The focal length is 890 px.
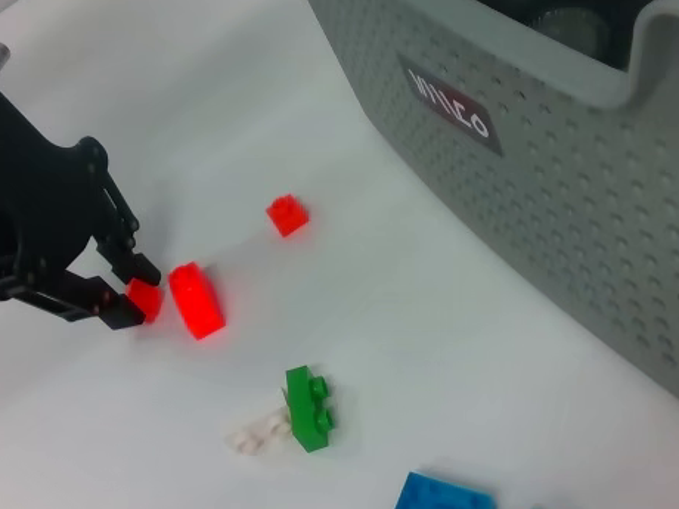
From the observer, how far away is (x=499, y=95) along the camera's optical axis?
0.26 metres

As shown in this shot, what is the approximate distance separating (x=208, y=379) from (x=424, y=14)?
0.699 ft

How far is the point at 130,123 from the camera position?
55.5 cm

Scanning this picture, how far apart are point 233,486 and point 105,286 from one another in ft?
0.38

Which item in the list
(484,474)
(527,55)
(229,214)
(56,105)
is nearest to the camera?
(527,55)

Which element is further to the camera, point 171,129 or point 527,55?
point 171,129

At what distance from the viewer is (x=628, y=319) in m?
0.29

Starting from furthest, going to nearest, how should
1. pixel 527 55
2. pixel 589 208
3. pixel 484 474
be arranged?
1. pixel 484 474
2. pixel 589 208
3. pixel 527 55

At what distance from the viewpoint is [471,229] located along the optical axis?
1.280 ft

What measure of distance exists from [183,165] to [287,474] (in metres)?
0.21

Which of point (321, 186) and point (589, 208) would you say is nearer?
point (589, 208)

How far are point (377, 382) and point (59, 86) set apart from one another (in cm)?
37.0

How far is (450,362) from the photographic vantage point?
1.178 ft

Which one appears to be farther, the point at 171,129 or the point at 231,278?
the point at 171,129

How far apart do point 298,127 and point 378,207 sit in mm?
87

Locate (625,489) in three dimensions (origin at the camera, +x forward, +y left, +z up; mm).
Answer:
(304, -94, -78)

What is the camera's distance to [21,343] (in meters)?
0.47

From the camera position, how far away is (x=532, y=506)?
31.1cm

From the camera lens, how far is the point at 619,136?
21.6 cm

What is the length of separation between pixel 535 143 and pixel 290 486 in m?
0.17

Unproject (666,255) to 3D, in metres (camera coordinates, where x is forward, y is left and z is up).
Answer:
(0.241, -0.086, 0.000)

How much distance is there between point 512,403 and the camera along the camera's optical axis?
13.30 inches

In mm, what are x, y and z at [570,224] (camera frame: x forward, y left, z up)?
(278, -70, 9)
